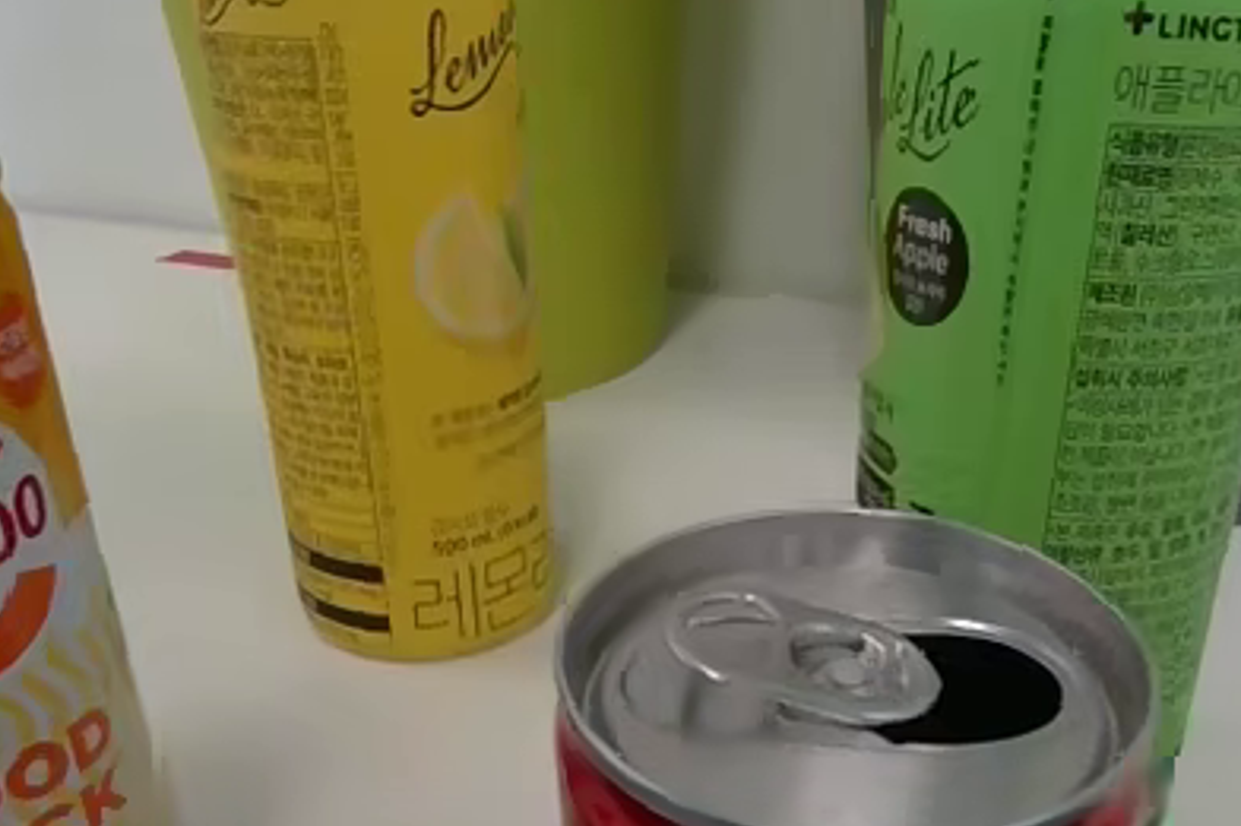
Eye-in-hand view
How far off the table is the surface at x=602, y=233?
Its height is 0.055 m.
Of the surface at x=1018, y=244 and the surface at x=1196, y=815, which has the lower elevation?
The surface at x=1196, y=815 is lower.
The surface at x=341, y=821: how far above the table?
It's 0.000 m up.
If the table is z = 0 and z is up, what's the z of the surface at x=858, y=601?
It's 0.103 m up.
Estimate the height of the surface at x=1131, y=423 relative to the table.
It's 0.096 m up.
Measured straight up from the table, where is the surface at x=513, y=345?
Its height is 0.073 m.
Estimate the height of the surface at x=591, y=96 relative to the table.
It's 0.101 m up.
